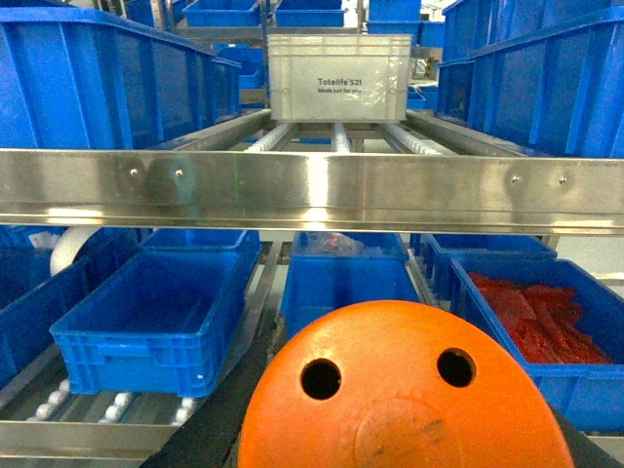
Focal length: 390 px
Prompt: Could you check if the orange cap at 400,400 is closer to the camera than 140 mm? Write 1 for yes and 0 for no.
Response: 1

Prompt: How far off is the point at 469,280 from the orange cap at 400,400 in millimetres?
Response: Approximately 1023 mm.

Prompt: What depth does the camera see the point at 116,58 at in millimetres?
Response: Close to 470 mm.

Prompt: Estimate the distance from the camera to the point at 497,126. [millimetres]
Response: 743 mm.

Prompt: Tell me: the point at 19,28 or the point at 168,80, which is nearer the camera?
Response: Going with the point at 19,28.

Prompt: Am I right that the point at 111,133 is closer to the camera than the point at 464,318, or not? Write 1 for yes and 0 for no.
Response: 1

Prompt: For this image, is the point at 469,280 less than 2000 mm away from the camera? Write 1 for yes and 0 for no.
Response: 1

